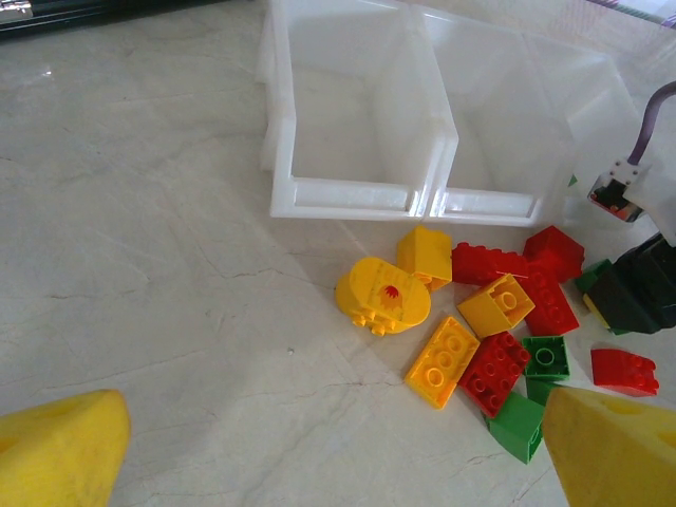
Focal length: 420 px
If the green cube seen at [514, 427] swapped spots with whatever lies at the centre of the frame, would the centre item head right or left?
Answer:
right
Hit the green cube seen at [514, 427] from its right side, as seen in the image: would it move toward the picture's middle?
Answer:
yes
